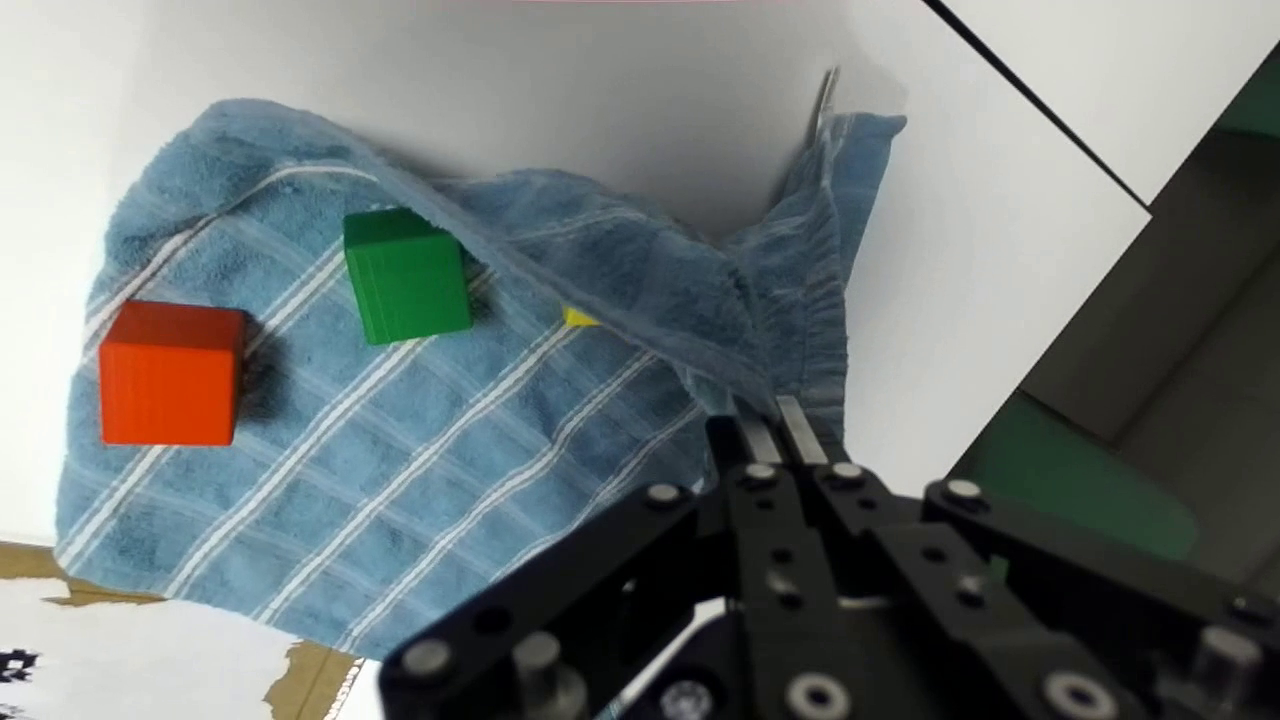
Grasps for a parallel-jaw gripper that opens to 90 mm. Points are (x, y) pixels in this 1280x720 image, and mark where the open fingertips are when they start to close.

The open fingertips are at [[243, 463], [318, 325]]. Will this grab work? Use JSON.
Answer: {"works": false, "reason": "slips"}

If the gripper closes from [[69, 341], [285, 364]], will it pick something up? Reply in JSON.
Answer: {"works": true}

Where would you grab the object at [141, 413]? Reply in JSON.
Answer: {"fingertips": [[89, 360], [269, 370]]}

